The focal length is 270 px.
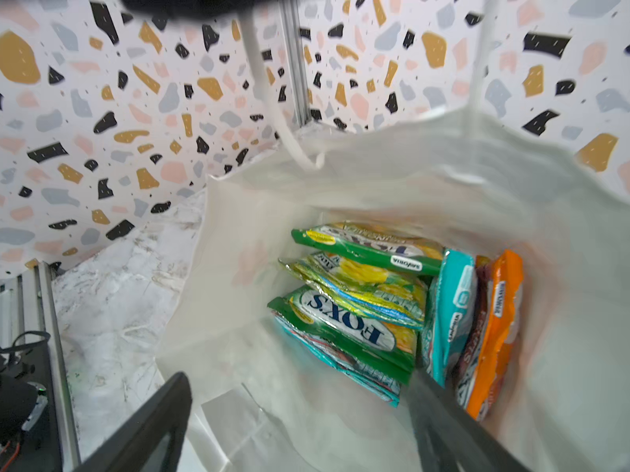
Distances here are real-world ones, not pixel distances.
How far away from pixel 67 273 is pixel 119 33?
439 mm

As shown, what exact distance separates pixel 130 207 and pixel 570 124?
33.18 inches

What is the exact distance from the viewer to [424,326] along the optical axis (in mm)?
232

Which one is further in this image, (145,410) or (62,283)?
(62,283)

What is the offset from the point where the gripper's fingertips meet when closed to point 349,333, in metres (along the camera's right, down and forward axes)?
(0.037, 0.032, 0.146)

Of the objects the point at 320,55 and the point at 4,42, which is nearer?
the point at 4,42

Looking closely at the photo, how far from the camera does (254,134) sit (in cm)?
74.7

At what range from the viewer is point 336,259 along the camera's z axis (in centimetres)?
26.6

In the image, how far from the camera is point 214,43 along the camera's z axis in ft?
1.90

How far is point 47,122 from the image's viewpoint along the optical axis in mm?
443

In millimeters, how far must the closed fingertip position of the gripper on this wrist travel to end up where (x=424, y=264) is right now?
163

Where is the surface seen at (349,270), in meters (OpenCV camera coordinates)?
(0.033, 0.031, 0.260)

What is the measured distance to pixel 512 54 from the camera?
1.388ft

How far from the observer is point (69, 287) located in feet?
1.52

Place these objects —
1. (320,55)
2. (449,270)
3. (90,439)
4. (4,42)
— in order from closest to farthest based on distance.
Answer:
1. (449,270)
2. (90,439)
3. (4,42)
4. (320,55)

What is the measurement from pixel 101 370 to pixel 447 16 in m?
0.74

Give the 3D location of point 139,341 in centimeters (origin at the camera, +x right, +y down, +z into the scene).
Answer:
(-26.0, 14.7, 37.7)

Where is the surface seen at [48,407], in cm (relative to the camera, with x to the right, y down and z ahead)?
(-34.4, 20.8, 32.0)

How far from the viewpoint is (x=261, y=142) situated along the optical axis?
772 millimetres

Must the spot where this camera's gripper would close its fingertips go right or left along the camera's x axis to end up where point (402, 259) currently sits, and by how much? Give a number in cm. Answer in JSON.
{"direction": "right", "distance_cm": 8.1}

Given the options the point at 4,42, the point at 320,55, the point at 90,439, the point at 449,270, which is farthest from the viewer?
the point at 320,55

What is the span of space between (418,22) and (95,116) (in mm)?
628

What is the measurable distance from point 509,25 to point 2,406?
0.82m

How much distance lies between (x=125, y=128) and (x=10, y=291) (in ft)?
1.20

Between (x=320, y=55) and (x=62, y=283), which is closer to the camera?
(x=62, y=283)

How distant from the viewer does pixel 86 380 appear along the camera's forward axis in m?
0.35

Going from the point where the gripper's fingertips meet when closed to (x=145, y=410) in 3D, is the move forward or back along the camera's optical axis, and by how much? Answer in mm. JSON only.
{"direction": "back", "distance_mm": 23}
